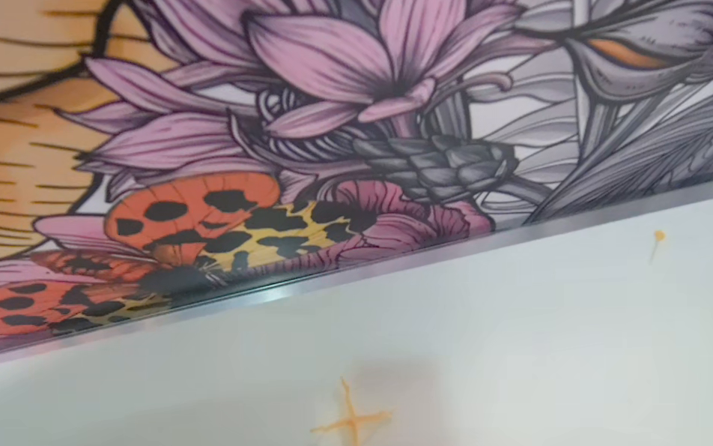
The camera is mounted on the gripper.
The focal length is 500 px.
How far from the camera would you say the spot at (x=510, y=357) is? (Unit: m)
0.201 metres.
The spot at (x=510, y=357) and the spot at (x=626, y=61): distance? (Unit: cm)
10.9 centimetres.
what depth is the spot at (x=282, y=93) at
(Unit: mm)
139 millimetres.
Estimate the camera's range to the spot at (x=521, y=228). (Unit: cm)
23.1 centimetres.
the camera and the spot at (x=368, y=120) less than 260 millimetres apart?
Yes.
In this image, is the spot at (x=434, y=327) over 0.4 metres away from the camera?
No.
